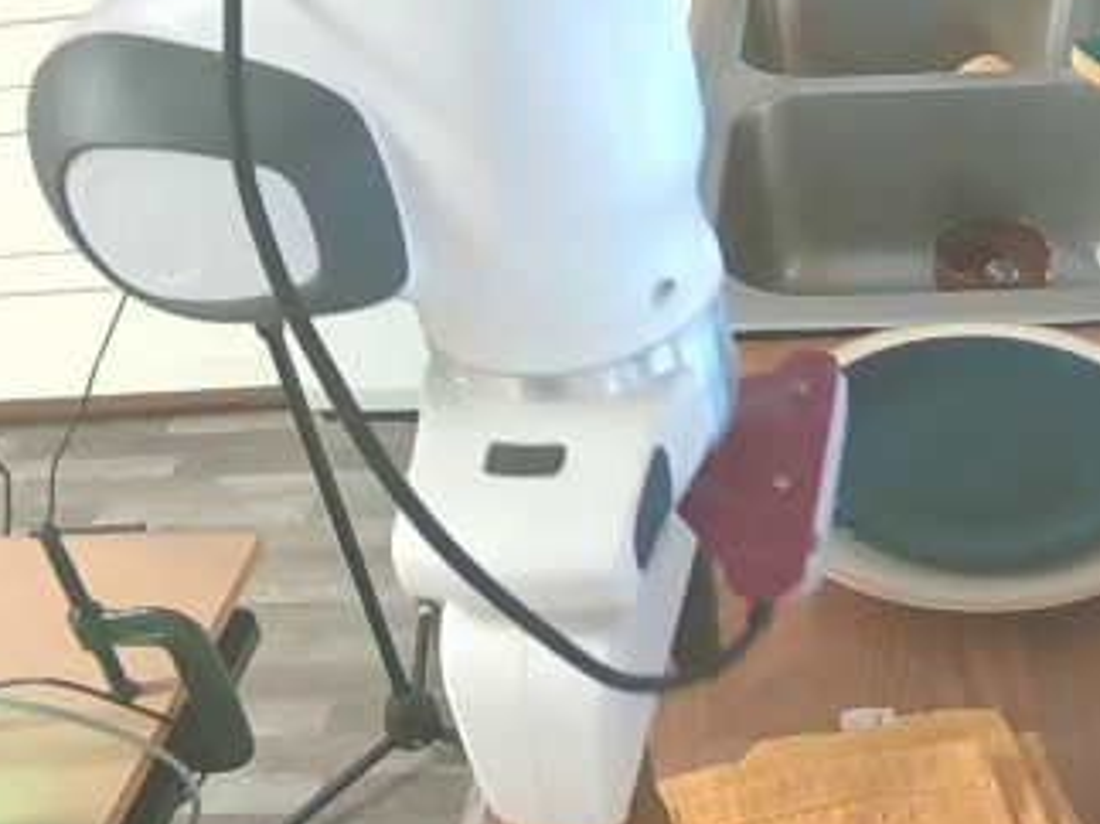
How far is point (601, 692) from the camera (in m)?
0.339
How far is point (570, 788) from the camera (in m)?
0.355
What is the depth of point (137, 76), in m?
0.318
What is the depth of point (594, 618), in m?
0.341
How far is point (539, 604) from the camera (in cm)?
33.4
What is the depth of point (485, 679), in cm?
34.5
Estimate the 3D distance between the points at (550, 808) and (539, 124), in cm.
18.5
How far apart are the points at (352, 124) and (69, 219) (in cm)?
8.7
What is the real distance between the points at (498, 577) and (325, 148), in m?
0.113
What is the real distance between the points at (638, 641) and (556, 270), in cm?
12.0
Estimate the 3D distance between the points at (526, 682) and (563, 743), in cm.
2.0
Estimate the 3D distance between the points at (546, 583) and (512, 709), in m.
0.041
